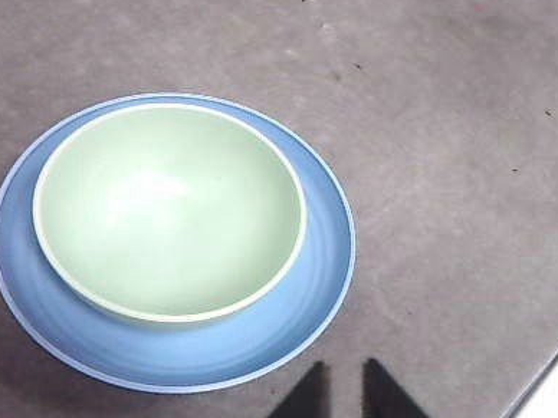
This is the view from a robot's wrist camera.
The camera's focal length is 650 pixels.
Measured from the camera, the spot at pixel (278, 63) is 0.504 meters away.
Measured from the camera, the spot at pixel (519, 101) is 0.534 meters away.
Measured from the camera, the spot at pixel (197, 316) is 0.330 meters away.
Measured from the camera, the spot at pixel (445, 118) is 0.504 meters away.
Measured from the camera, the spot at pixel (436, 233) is 0.441 meters away.
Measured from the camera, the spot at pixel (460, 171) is 0.476 meters away.
